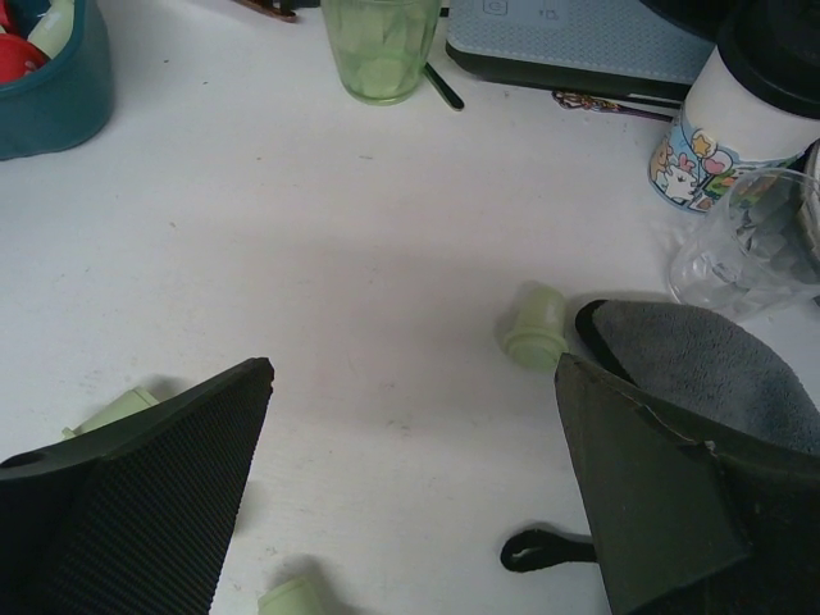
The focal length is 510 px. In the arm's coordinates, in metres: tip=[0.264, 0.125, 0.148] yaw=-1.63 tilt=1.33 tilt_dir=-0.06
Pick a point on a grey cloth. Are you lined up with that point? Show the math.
Grey cloth: pixel (687, 355)
Spot straight below the gripper: (394, 454)
Error right in the picture ≈ 0.144 m
Error up in the picture ≈ 0.041 m
Picture right, in the arm's axes = (cos(yaw), sin(yaw)) = (cos(-1.63), sin(-1.63)) = (-0.059, -0.998)
Picture up, in the arm's axes = (-sin(yaw), cos(yaw)) = (0.998, -0.059)
Move = error right × picture right + error up × picture up = 0.144 × (-0.059, -0.998) + 0.041 × (0.998, -0.059) = (0.032, -0.146) m
New position = tip + move = (0.264, 0.125) + (0.032, -0.146) = (0.296, -0.021) m
Length of the move = √(0.032² + (-0.146)²) = 0.149 m
Lined up (within 0.02 m)? 0.149 ≥ 0.02, so no
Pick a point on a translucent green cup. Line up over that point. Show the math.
Translucent green cup: pixel (379, 37)
Spot straight below the gripper: (394, 454)
Error right in the picture ≈ -0.014 m
Error up in the picture ≈ 0.239 m
Picture right, in the arm's axes = (cos(yaw), sin(yaw)) = (cos(-1.63), sin(-1.63)) = (-0.059, -0.998)
Picture up, in the arm's axes = (-sin(yaw), cos(yaw)) = (0.998, -0.059)
Move = error right × picture right + error up × picture up = -0.014 × (-0.059, -0.998) + 0.239 × (0.998, -0.059) = (0.239, 0.000) m
New position = tip + move = (0.264, 0.125) + (0.239, 0.000) = (0.503, 0.125) m
Length of the move = √(0.239² + 0.000²) = 0.239 m
Lined up before moving (within 0.02 m)? 0.239 ≥ 0.02, so no
